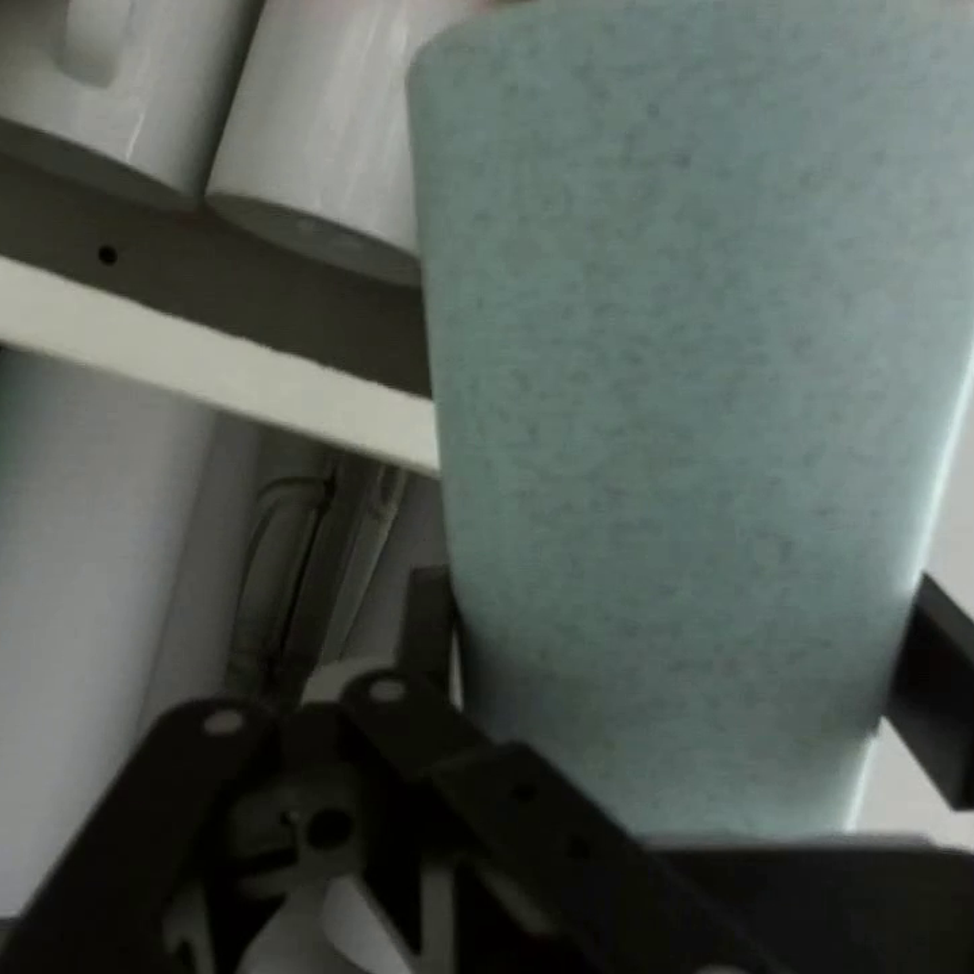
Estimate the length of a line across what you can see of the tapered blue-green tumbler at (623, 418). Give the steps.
Physical size ≈ 6.7 cm
Edges: (438, 418), (959, 418)
Size in pixels = 959 - 438 = 521 px
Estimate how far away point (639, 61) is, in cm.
10.5
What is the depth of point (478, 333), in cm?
12.6
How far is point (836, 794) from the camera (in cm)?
14.2
